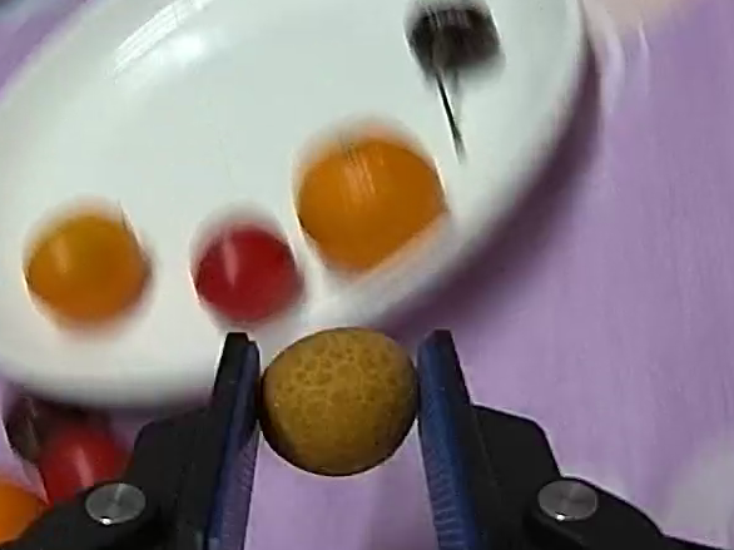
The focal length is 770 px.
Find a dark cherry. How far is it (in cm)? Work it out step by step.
Location: (452, 34)
Opposite edges: (430, 82), (500, 49)
Size in pixels = sqrt((500 - 430)**2 + (82 - 49)**2) = 77 px
Real size ~ 2.7 cm
Depth = focal length * real size / size in pixels = 770 * 2.7 / 77 = 27.0 cm
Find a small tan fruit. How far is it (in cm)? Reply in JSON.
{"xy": [340, 400], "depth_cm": 10.9}
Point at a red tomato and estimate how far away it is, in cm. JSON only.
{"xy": [243, 268], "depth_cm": 20.9}
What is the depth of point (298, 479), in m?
0.190
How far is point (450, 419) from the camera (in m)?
0.097
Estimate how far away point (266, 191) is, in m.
0.268
